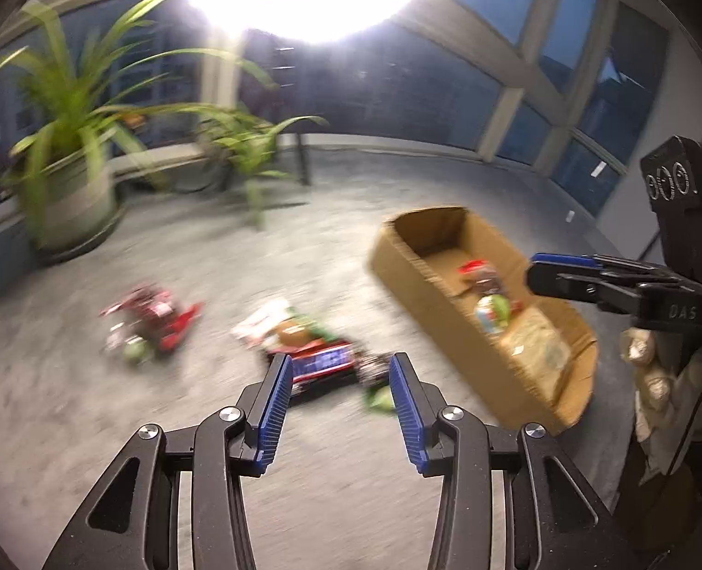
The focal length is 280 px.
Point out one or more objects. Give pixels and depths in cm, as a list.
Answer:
- red packet [153, 317]: 16.9 cm
- blue-and-red chocolate bar [324, 361]: 20.2 cm
- small green packet [381, 398]: 21.1 cm
- green-and-white packet [292, 326]: 21.8 cm

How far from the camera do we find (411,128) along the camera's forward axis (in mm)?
657

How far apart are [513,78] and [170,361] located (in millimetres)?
1054

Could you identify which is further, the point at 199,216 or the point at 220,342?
the point at 199,216

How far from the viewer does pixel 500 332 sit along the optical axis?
28.1 cm

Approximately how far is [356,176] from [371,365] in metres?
0.357

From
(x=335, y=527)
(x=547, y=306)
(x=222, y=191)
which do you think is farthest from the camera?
(x=222, y=191)

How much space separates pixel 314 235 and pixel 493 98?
2.844 ft

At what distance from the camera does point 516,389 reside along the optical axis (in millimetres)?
186

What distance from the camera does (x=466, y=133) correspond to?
2.584ft

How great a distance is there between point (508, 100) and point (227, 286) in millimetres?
1023

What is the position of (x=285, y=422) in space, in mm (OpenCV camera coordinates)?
(-46, 97, 180)

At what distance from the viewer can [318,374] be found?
19.4 centimetres

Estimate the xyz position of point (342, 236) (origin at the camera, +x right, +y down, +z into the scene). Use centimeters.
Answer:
(-1.0, -5.9, 34.0)

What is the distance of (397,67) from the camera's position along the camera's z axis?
1.607 feet

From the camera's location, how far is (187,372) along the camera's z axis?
0.593 ft

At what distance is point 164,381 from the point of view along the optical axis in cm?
16.9

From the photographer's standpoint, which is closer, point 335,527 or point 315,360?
point 335,527
